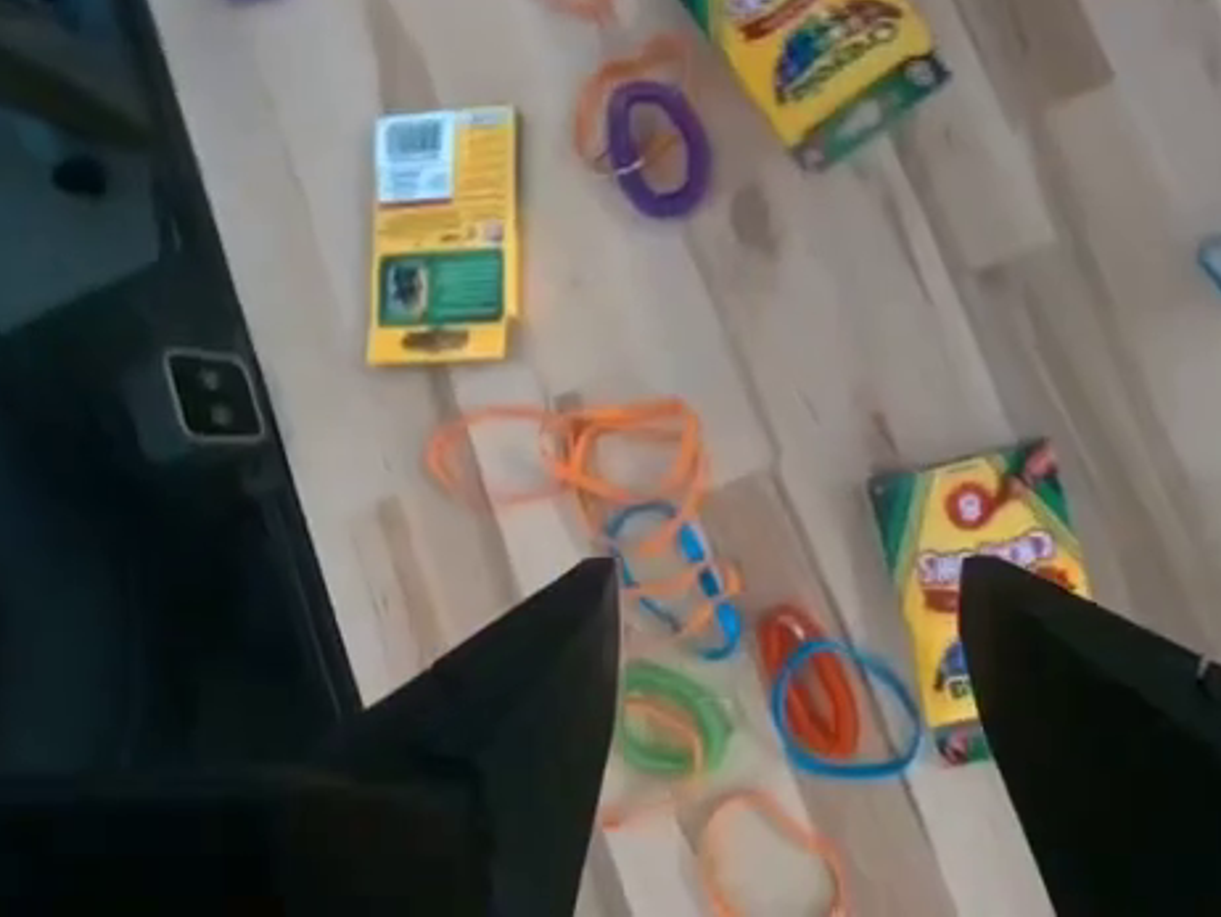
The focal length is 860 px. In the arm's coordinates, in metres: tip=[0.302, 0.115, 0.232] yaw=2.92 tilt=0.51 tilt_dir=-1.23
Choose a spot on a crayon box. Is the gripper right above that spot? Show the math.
Crayon box: at (963, 508)
Going straight down, the gripper lands at: (924, 521)
Offset right in the image ≈ 0.014 m
Offset up in the image ≈ 0.004 m
Image right, in the arm's axes = (cos(yaw), sin(yaw)) = (cos(2.92), sin(2.92)) = (-0.976, 0.220)
Image up, in the arm's axes = (-sin(yaw), cos(yaw)) = (-0.220, -0.976)
Move = offset right × image right + offset up × image up = 0.014 × (-0.976, 0.220) + 0.004 × (-0.220, -0.976) = (-0.015, -0.001) m
Goal = tip + move = (0.302, 0.115) + (-0.015, -0.001) = (0.287, 0.114) m
Length of the move = √((-0.015)² + (-0.001)²) = 0.015 m
Lined up (within 0.02 m)? 0.015 < 0.02, so yes
